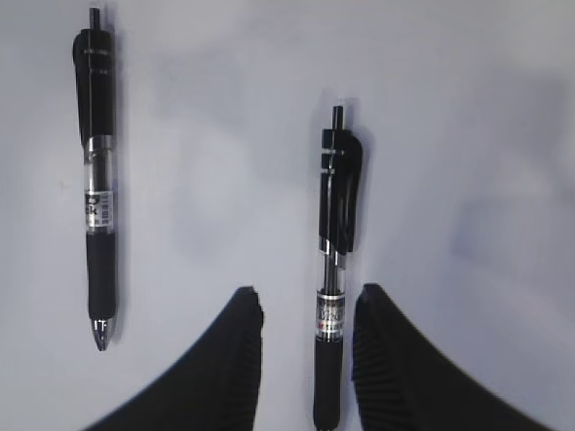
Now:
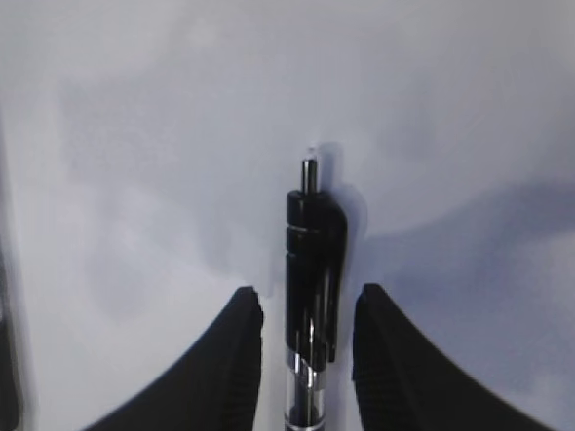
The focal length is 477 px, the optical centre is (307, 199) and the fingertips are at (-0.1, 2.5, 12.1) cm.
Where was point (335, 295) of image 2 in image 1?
[354, 200]
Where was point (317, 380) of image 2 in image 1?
[341, 261]
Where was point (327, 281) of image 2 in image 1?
[349, 188]
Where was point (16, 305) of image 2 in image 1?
[123, 221]
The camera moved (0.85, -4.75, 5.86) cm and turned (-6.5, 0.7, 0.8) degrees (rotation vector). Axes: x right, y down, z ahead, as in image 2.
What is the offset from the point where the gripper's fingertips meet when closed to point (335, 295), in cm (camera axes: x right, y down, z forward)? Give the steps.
Same point in image 1: (354, 200)
Lens distortion: small
Corrected for the turn = (354, 200) rotated by (6.5, -0.7, -0.8) degrees = (348, 145)
Disparity in y = 145 - 295 = -150 px
Pixels from centre = 145 - 199 = -54 px
Depth = (focal length × move down - pixels from centre × move ahead) / disparity = (477 × (-4.75) - (-54) × 5.86) / (-150) = (-2265.75 - (-316.44)) / (-150) = -1949.31 / (-150) = 13.0 cm
Right of the camera = (x - centre x) × depth / focal length = (335 - 307) × 13.0 / 477 = 0.8 cm
Down from the camera = (y - centre y) × depth / focal length = (295 - 199) × 13.0 / 477 = 2.6 cm
From the fingertips = (right, down, depth) - fingertips = (0.8, 2.6, 13.0) - (-0.1, 2.5, 12.1) = (0.9, 0.1, 0.9) cm
Is that point where the fingertips would close? maybe
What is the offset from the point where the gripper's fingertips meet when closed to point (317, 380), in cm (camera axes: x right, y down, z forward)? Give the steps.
Same point in image 1: (341, 261)
Lens distortion: small
Corrected for the turn = (341, 261) rotated by (6.5, -0.7, -0.8) degrees = (335, 206)
Disparity in y = 206 - 380 = -174 px
Pixels from centre = 206 - 199 = 7 px
Depth = (focal length × move down - pixels from centre × move ahead) / disparity = (477 × (-4.75) - 7 × 5.86) / (-174) = (-2265.75 - 41.02) / (-174) = -2306.77 / (-174) = 13.3 cm
Right of the camera = (x - centre x) × depth / focal length = (317 - 307) × 13.3 / 477 = 0.3 cm
Down from the camera = (y - centre y) × depth / focal length = (380 - 199) × 13.3 / 477 = 5.0 cm
From the fingertips = (right, down, depth) - fingertips = (0.3, 5.0, 13.3) - (-0.1, 2.5, 12.1) = (0.4, 2.5, 1.2) cm
Is that point where the fingertips would close? no
